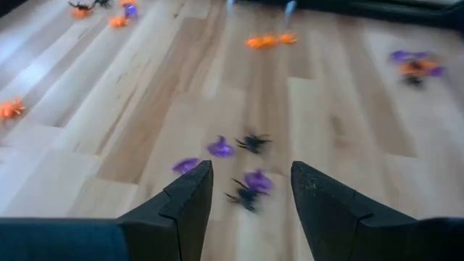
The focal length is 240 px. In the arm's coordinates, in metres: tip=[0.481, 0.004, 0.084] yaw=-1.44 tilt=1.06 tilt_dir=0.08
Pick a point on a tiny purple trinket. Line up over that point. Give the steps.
Tiny purple trinket: at (258, 182)
Spot straight below the gripper: (238, 235)
Offset right in the picture ≈ 0.018 m
Offset up in the picture ≈ 0.045 m
Picture right, in the arm's axes = (cos(yaw), sin(yaw)) = (cos(-1.44), sin(-1.44)) = (0.130, -0.991)
Picture up, in the arm's axes = (-sin(yaw), cos(yaw)) = (0.991, 0.130)
Move = offset right × picture right + offset up × picture up = 0.018 × (0.130, -0.991) + 0.045 × (0.991, 0.130) = (0.047, -0.012) m
Target = tip + move = (0.481, 0.004) + (0.047, -0.012) = (0.528, -0.008) m
Length of the move = √(0.047² + (-0.012)²) = 0.049 m
Lined up before moving (within 0.02 m)? 0.049 ≥ 0.02, so no
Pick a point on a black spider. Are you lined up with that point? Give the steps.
Black spider: at (247, 198)
Spot straight below the gripper: (238, 235)
Offset right in the picture ≈ 0.008 m
Offset up in the picture ≈ 0.030 m
Picture right, in the arm's axes = (cos(yaw), sin(yaw)) = (cos(-1.44), sin(-1.44)) = (0.130, -0.991)
Picture up, in the arm's axes = (-sin(yaw), cos(yaw)) = (0.991, 0.130)
Move = offset right × picture right + offset up × picture up = 0.008 × (0.130, -0.991) + 0.030 × (0.991, 0.130) = (0.031, -0.004) m
Target = tip + move = (0.481, 0.004) + (0.031, -0.004) = (0.512, 0.000) m
Length of the move = √(0.031² + (-0.004)²) = 0.031 m
Lined up (within 0.02 m)? 0.031 ≥ 0.02, so no
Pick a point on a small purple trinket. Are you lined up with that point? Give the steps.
Small purple trinket: at (221, 149)
Spot straight below the gripper: (238, 235)
Offset right in the picture ≈ -0.016 m
Offset up in the picture ≈ 0.078 m
Picture right, in the arm's axes = (cos(yaw), sin(yaw)) = (cos(-1.44), sin(-1.44)) = (0.130, -0.991)
Picture up, in the arm's axes = (-sin(yaw), cos(yaw)) = (0.991, 0.130)
Move = offset right × picture right + offset up × picture up = -0.016 × (0.130, -0.991) + 0.078 × (0.991, 0.130) = (0.075, 0.026) m
Target = tip + move = (0.481, 0.004) + (0.075, 0.026) = (0.556, 0.030) m
Length of the move = √(0.075² + 0.026²) = 0.079 m
Lined up (within 0.02 m)? 0.079 ≥ 0.02, so no
